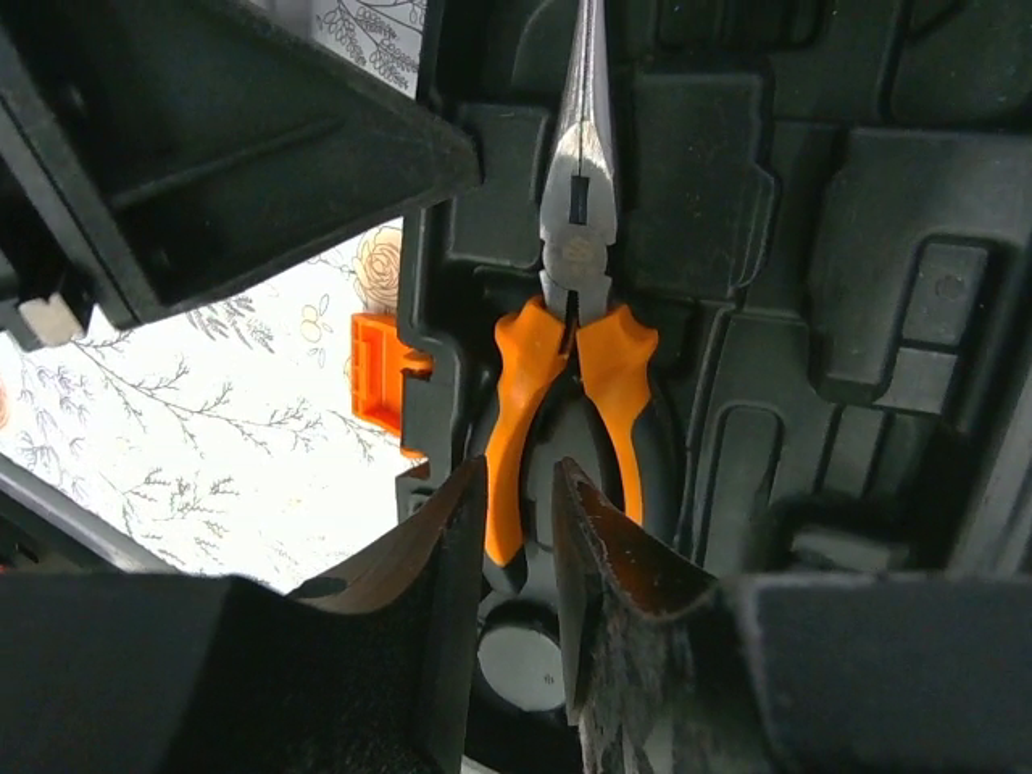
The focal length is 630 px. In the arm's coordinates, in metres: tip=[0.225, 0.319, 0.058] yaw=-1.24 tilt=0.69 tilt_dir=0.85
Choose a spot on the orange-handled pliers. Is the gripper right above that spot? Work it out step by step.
Orange-handled pliers: at (578, 202)
Where the gripper would land: (558, 435)
Error right in the image ≈ 0.008 m
Error up in the image ≈ 0.062 m
Image right, in the arm's axes = (cos(yaw), sin(yaw)) = (cos(-1.24), sin(-1.24)) = (0.325, -0.946)
Image up, in the arm's axes = (-sin(yaw), cos(yaw)) = (0.946, 0.325)
Move = error right × image right + error up × image up = 0.008 × (0.325, -0.946) + 0.062 × (0.946, 0.325) = (0.061, 0.013) m
Target = tip + move = (0.225, 0.319) + (0.061, 0.013) = (0.286, 0.332) m
Length of the move = √(0.061² + 0.013²) = 0.062 m
Lined up (within 0.02 m)? 0.062 ≥ 0.02, so no
